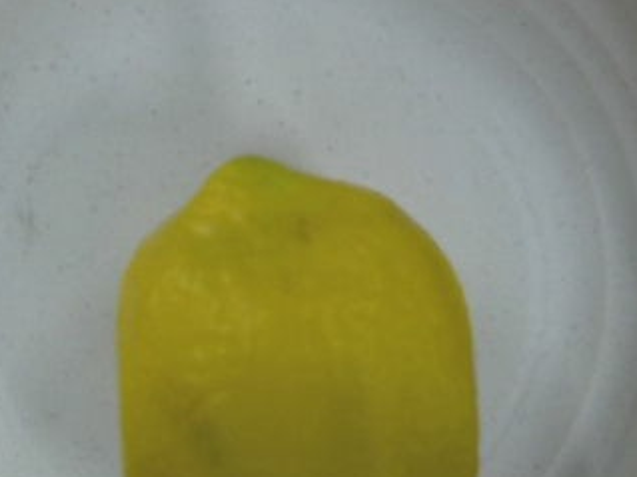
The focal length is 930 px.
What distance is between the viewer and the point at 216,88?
18.1 centimetres

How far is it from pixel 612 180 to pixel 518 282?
0.028 metres

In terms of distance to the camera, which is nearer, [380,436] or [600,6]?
[380,436]

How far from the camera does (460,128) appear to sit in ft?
0.618

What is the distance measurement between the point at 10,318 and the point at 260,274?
76mm

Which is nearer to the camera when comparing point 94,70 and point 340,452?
point 340,452

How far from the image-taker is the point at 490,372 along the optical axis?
201 mm

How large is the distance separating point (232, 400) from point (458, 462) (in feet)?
0.116

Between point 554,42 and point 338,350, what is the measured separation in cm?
8.5

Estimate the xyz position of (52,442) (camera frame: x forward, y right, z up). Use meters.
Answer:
(0.193, -0.055, -0.042)

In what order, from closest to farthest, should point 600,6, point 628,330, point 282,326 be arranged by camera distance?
1. point 282,326
2. point 600,6
3. point 628,330

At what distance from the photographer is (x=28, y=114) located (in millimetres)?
177

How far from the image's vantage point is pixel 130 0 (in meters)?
0.174

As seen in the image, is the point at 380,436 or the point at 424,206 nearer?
the point at 380,436

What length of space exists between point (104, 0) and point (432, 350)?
0.091m

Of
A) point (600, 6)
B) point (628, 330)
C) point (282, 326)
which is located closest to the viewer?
point (282, 326)

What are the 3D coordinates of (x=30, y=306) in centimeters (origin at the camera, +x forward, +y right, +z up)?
(18.6, -5.8, -1.4)

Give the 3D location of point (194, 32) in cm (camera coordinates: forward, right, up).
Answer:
(17.8, -2.4, 4.0)

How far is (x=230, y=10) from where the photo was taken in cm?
17.7

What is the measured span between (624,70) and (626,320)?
53 millimetres

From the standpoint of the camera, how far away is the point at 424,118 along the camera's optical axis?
18.7 cm

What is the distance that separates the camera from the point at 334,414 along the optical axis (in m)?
0.133

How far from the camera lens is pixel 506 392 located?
203 mm
